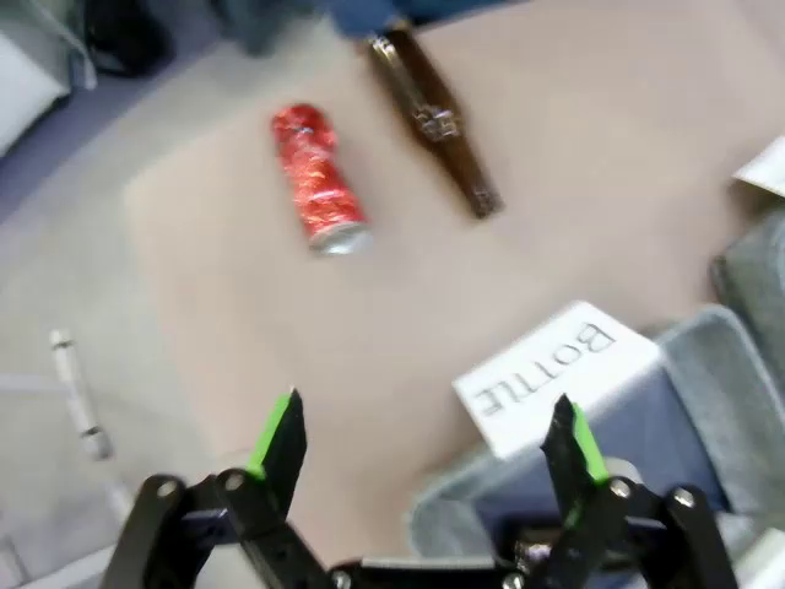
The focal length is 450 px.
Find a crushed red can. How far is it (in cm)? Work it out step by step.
Position in the image: (328, 205)
Edges: (292, 188), (339, 172)
Apparent span = sqrt((339 - 292)^2 + (188 - 172)^2) = 50 px
Physical span: about 4.1 cm
Distance = focal length * physical span / apparent span = 450 * 4.1 / 50 = 36.9 cm
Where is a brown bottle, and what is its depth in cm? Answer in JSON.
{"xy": [423, 98], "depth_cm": 35.0}
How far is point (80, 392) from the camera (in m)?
1.33
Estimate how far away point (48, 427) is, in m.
1.33
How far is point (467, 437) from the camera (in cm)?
35.0
